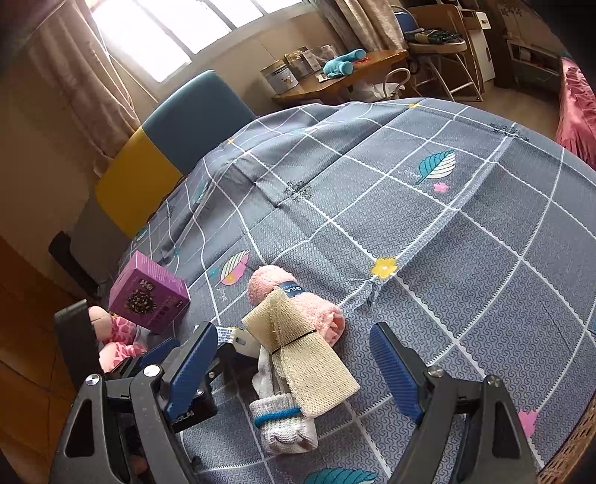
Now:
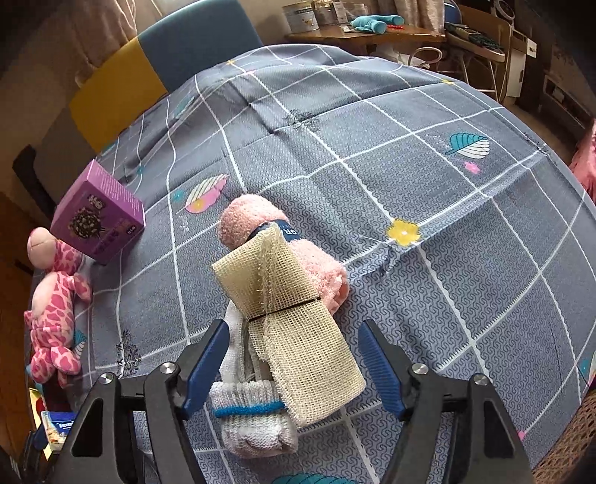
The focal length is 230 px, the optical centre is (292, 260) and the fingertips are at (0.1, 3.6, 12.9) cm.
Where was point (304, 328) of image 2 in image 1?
[306, 352]
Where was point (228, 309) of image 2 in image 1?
[260, 351]
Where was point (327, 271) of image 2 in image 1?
[321, 311]
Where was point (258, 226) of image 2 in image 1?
[272, 289]
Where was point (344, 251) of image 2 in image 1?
[340, 294]
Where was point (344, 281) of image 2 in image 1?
[338, 316]
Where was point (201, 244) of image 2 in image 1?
[237, 308]
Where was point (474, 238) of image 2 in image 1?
[446, 252]
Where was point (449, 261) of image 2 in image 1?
[425, 280]
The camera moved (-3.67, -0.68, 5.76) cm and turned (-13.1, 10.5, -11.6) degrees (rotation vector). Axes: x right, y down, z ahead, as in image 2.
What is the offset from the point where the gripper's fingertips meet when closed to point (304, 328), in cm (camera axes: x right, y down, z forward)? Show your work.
In image 1: (306, 352)
Lens distortion: small
Corrected for the turn = (306, 352) rotated by (13.1, -10.5, 11.6) degrees = (251, 293)
Parallax in x = 251 - 304 = -53 px
Pixels from centre = 251 - 292 = -41 px
Depth = (focal length * move right - pixels from centre * move ahead) / parallax = (230 * (-3.67) - (-41) * 5.76) / (-53) = (-844.1 - (-236.16)) / (-53) = -607.94 / (-53) = 11.5 cm
Right of the camera ~ 0.6 cm
Down from the camera ~ 3.6 cm
Offset = (right, down, depth) - fingertips = (0.6, 3.6, 11.5) - (0.1, 3.6, 12.9) = (0.5, 0.0, -1.4) cm
Would closing now pinch that exact spot? yes
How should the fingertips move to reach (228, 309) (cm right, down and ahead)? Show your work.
In image 1: (260, 351)
Lens distortion: too large to triangulate
Depth by eye ~ 15.3 cm
Right of the camera ~ -4.5 cm
Down from the camera ~ 3.5 cm
Offset = (right, down, depth) - fingertips = (-4.5, 3.5, 15.3) - (0.1, 3.6, 12.9) = (-4.6, -0.1, 2.4) cm
Would closing now pinch that exact spot? no
